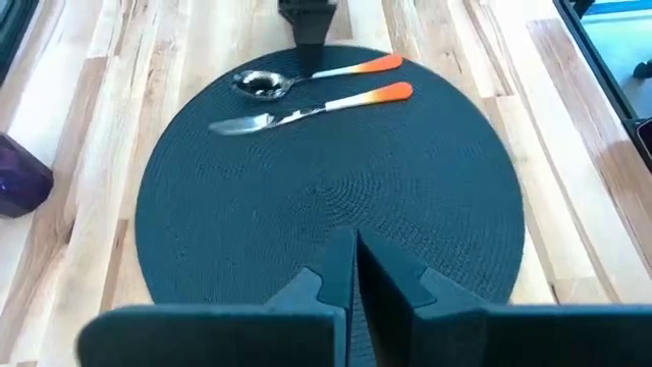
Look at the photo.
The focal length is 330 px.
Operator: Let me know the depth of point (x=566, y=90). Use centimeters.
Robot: About 37.4 cm.
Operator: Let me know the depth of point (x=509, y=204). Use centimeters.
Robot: About 31.7 cm.
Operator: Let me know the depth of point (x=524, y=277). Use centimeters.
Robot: About 29.0 cm.
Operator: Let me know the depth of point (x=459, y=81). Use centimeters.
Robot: About 38.6 cm.
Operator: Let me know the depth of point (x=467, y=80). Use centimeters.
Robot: About 38.6 cm.
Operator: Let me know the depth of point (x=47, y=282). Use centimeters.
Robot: About 30.7 cm.
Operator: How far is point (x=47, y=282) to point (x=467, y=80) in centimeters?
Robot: About 48.5 cm.
